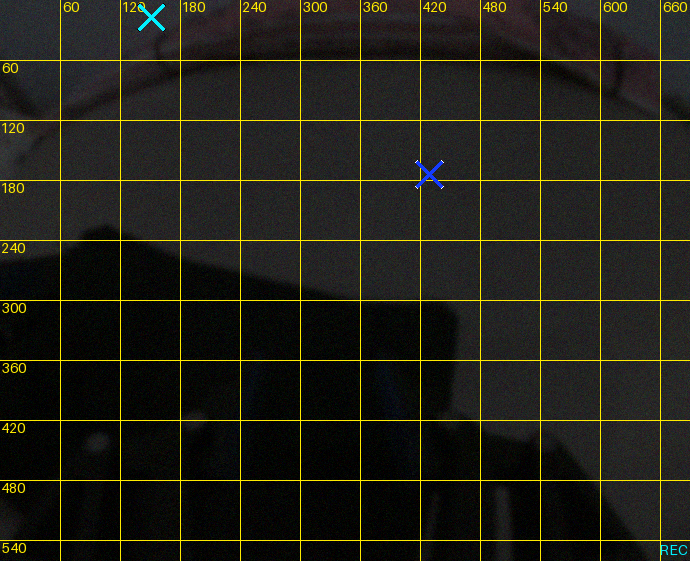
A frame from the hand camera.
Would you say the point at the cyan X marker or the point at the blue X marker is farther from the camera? Probably the point at the cyan X marker.
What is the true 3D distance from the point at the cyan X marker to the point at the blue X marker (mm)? 641 millimeters
